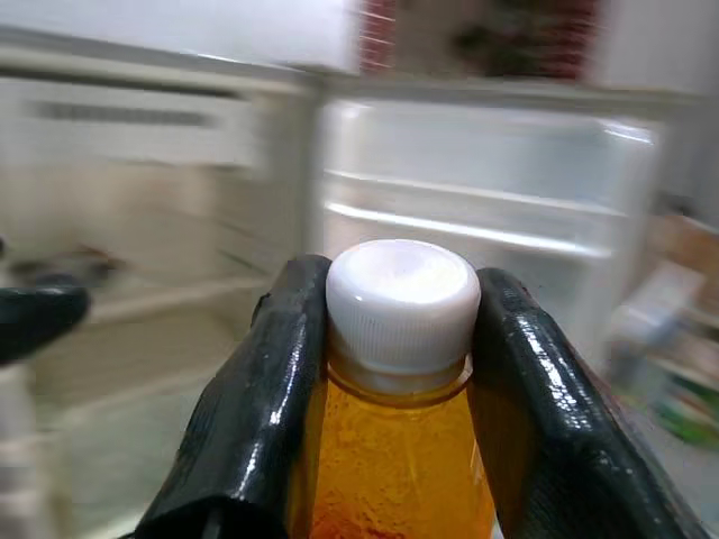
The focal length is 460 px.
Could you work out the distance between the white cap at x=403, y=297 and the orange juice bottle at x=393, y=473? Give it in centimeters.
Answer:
3.7 cm
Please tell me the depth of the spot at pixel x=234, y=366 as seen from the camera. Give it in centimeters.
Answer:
6.4 cm
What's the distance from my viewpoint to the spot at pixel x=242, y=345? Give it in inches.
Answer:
2.7 in
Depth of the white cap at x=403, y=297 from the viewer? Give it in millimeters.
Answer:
77 mm
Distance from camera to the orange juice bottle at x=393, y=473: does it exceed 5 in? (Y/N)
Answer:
N
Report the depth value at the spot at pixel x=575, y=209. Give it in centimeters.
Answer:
49.9 cm
